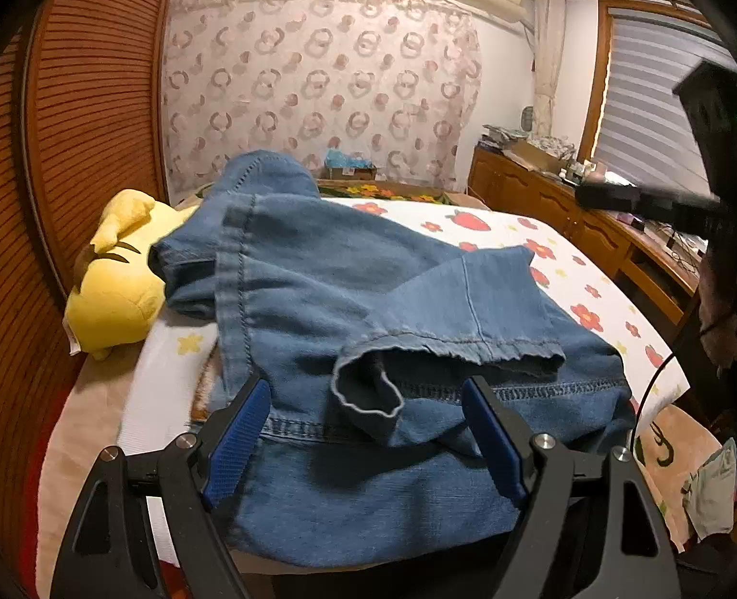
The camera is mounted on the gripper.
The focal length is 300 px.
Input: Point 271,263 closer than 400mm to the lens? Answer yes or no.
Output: yes
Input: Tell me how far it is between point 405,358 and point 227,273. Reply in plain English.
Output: It's about 112mm.
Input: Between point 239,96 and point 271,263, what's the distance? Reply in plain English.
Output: It comes to 2066mm.
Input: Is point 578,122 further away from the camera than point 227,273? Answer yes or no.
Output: yes
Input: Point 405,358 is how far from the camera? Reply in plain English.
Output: I'd estimate 156mm.
